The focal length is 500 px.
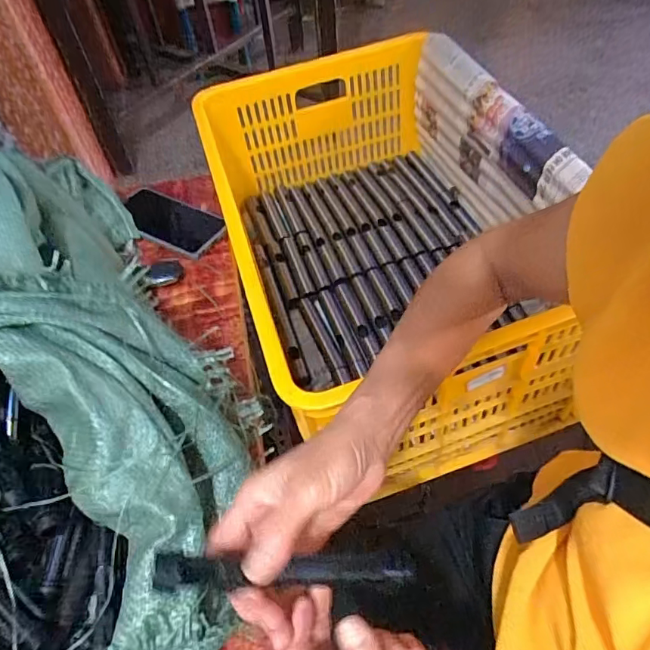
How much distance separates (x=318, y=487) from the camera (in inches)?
10.84

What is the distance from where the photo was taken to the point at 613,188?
0.256 m

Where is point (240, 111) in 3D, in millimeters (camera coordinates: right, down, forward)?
(-134, -341, 811)

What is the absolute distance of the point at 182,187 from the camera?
2.408 ft

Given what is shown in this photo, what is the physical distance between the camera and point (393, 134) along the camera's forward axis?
3.031ft

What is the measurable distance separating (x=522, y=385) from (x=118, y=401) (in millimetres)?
427

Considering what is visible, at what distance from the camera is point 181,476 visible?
374 millimetres

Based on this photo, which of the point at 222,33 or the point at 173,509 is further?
the point at 222,33

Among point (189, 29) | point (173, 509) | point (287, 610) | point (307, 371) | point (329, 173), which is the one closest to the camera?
point (287, 610)

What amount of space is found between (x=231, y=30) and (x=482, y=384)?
2400mm

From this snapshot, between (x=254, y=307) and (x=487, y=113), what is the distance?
440mm

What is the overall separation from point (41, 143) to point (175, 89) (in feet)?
1.979

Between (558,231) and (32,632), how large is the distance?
45.7cm

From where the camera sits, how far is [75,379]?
36.9cm

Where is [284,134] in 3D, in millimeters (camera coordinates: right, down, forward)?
(-69, -331, 878)

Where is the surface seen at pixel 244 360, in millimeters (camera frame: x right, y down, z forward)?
(-86, 38, 542)

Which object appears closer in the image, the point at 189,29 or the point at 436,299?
the point at 436,299

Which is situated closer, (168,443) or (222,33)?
(168,443)

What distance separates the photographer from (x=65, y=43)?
1578mm

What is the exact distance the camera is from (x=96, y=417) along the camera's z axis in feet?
1.184

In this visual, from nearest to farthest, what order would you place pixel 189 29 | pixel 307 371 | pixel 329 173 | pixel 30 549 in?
pixel 30 549, pixel 307 371, pixel 329 173, pixel 189 29

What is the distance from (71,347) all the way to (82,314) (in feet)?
0.098

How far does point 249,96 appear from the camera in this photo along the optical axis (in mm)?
792
